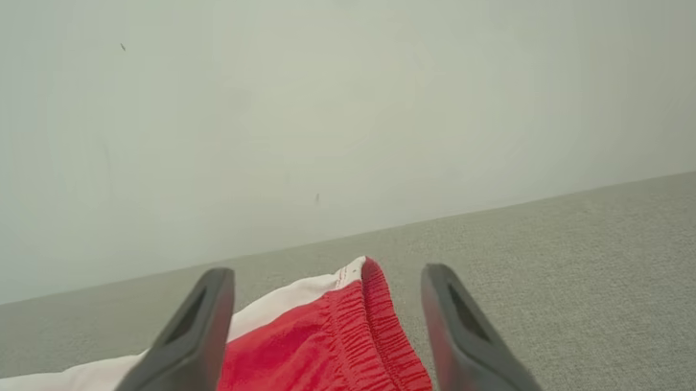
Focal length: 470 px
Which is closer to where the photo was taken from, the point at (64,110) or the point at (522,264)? the point at (522,264)
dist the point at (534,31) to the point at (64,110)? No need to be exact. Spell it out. six hundred twenty millimetres
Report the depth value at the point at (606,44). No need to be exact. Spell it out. five hundred eighty-two millimetres
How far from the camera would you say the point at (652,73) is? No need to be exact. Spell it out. five hundred eighty-six millimetres
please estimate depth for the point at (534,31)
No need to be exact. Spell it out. five hundred eighty-six millimetres
